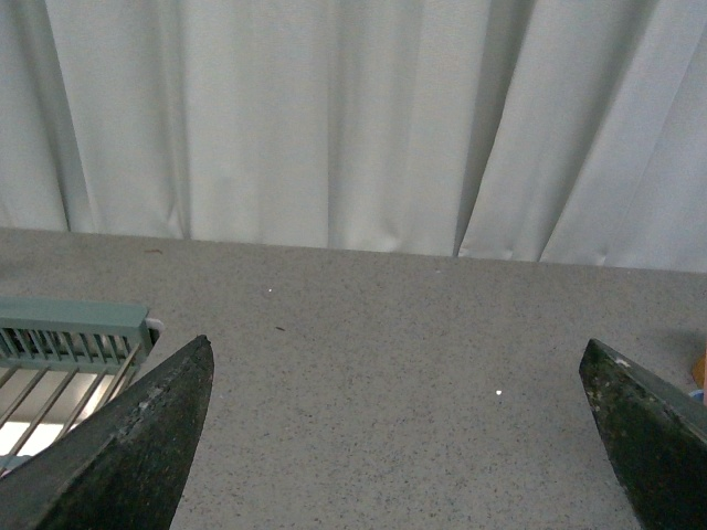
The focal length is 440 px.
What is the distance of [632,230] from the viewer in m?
0.634

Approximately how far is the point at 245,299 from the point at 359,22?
0.350 meters

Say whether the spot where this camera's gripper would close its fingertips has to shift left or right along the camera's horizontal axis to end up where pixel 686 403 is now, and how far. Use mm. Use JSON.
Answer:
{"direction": "right", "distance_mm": 48}

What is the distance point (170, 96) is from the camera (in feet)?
1.814

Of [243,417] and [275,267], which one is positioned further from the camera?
[275,267]

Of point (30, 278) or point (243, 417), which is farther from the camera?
point (30, 278)

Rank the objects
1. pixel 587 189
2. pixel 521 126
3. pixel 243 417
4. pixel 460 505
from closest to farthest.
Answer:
pixel 460 505 → pixel 243 417 → pixel 521 126 → pixel 587 189

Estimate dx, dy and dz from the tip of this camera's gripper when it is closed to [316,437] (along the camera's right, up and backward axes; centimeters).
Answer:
(-4.3, -12.9, -29.1)

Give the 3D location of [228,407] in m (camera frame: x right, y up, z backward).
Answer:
(-0.118, -0.128, -0.414)

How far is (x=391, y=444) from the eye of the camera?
0.392 meters

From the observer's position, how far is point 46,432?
0.427 m

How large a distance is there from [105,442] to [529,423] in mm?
428

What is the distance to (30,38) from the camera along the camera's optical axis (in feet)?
1.731

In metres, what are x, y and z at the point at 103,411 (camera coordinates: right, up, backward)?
(-0.041, -0.023, -0.072)

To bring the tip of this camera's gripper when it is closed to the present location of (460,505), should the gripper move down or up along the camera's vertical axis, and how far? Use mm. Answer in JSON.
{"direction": "down", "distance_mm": 168}

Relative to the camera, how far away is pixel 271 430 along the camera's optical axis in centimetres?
39.6

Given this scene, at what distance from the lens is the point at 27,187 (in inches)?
24.39

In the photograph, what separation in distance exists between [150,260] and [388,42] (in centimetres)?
41.7

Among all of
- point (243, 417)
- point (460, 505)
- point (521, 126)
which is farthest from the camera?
point (521, 126)

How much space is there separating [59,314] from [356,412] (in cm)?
35.1

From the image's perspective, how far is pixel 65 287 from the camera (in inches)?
21.72

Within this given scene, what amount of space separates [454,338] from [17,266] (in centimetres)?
57.4

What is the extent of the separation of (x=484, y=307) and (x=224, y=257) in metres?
0.361

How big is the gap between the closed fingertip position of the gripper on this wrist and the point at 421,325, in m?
0.437

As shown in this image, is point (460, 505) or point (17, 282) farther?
point (17, 282)

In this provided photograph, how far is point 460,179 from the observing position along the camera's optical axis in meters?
0.584

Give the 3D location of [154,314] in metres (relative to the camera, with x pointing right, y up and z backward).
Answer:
(-0.235, -0.050, -0.520)
